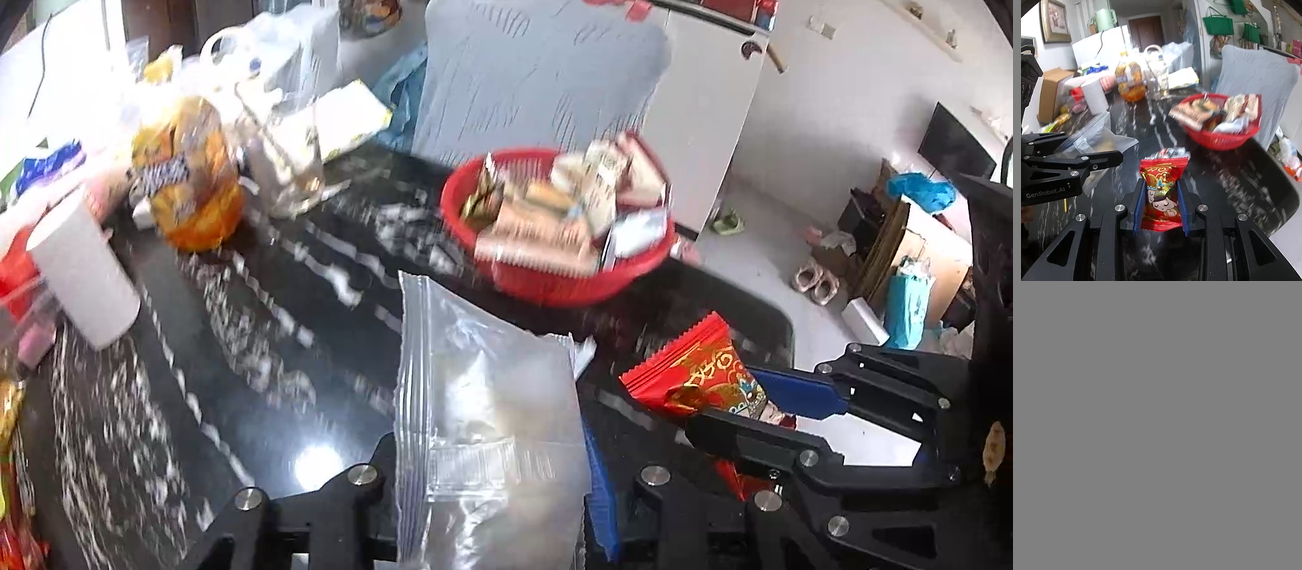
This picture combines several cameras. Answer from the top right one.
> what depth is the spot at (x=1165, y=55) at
Somewhere near 0.672 m.
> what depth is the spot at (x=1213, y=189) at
Somewhere near 0.187 m.
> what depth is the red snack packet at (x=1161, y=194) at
Somewhere near 0.096 m.
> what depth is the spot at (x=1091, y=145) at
Somewhere near 0.143 m.
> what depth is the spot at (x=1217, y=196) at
Somewhere near 0.178 m.
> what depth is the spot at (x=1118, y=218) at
Somewhere near 0.066 m.
